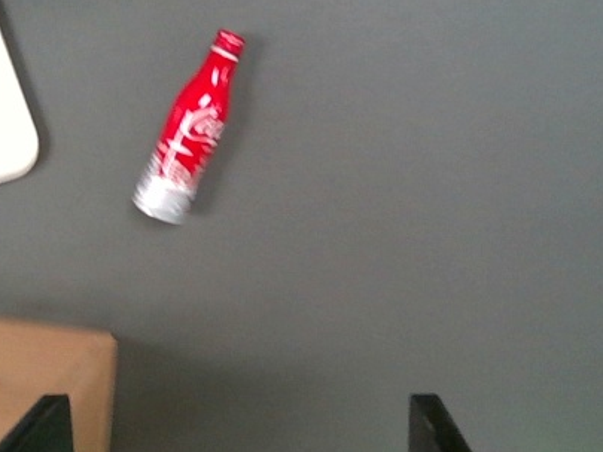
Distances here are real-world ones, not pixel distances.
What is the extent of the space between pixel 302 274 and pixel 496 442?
29.8cm

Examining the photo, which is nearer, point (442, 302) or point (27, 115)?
point (27, 115)

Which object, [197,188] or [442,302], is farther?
[442,302]

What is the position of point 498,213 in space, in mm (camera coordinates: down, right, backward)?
(-14, 203, -607)

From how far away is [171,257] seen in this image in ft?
1.947

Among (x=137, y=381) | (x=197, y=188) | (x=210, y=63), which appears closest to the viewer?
(x=210, y=63)

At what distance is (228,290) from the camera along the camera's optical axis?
1.984 ft

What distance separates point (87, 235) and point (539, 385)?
518mm

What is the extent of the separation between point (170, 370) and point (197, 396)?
4.1 cm

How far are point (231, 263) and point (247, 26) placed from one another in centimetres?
24.1

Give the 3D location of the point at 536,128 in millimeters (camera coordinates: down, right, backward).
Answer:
(-100, 238, -591)

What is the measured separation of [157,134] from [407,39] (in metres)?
0.265

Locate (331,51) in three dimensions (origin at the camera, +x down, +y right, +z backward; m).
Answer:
(-0.172, 0.029, -0.561)

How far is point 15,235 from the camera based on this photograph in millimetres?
577

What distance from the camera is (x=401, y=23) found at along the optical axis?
0.560 metres

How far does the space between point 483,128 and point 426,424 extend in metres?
0.511

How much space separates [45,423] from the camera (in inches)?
4.96

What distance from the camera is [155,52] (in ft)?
1.803

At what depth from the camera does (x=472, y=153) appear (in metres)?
0.592

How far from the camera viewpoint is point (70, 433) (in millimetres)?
143

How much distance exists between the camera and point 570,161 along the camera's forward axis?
601mm

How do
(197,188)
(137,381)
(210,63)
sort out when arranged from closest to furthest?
(210,63), (197,188), (137,381)

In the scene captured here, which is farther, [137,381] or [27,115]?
[137,381]
